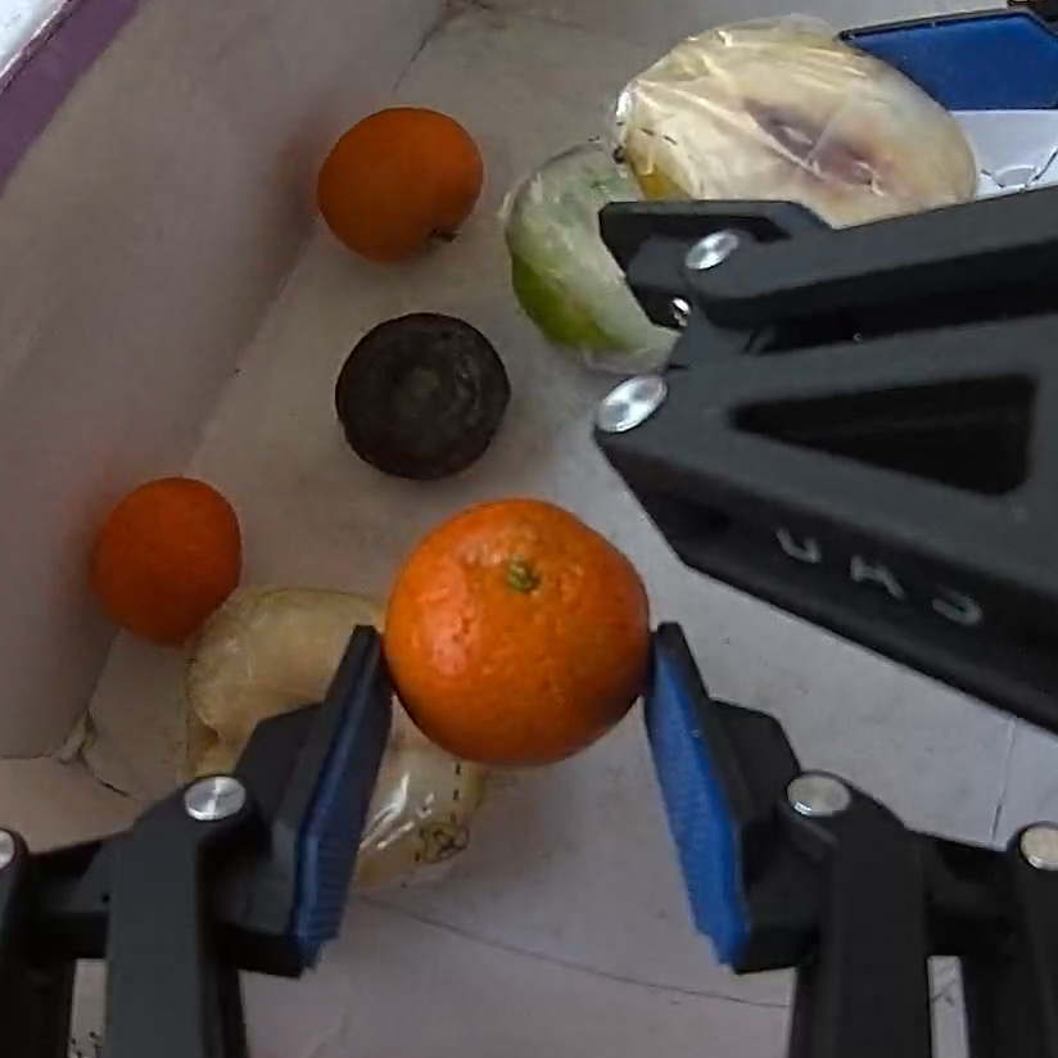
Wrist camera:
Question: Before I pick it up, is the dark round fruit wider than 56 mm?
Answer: No.

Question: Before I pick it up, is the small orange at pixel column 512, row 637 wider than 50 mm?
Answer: No.

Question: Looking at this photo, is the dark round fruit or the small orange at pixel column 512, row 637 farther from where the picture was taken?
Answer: The dark round fruit.

